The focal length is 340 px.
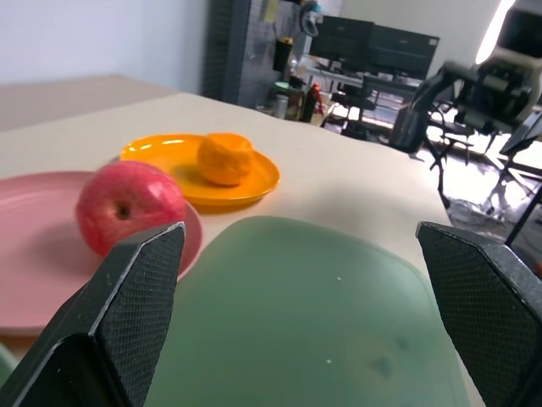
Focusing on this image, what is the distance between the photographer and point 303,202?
0.424 meters

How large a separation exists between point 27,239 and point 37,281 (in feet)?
0.174

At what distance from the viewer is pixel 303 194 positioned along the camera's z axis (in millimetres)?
443

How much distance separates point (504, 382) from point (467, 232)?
0.033 meters

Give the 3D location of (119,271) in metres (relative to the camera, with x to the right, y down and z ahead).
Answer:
(-0.030, 0.013, 0.067)

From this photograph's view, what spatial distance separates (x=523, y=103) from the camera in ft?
0.881

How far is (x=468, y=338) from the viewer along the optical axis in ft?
0.248

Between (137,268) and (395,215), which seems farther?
(395,215)

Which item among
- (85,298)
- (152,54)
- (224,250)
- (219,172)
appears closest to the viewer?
(85,298)

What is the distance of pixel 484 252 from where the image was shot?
0.235 feet

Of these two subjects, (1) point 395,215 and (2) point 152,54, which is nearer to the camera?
(1) point 395,215

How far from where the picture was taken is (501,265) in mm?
68

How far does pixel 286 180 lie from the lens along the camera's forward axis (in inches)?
18.76

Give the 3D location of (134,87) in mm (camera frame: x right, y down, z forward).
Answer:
(-328, -282, 795)

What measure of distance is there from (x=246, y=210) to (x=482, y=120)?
0.792ft

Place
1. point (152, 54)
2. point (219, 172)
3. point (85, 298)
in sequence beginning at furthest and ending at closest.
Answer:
1. point (152, 54)
2. point (219, 172)
3. point (85, 298)

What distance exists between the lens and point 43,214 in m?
0.288

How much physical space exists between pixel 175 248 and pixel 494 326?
0.077 metres

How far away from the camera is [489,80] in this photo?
0.273m

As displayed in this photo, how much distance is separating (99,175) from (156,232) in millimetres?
181

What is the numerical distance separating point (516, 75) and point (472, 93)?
0.102 ft

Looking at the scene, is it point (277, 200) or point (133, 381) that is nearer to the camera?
point (133, 381)

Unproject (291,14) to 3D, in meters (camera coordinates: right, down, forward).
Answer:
(0.090, -0.846, 1.473)
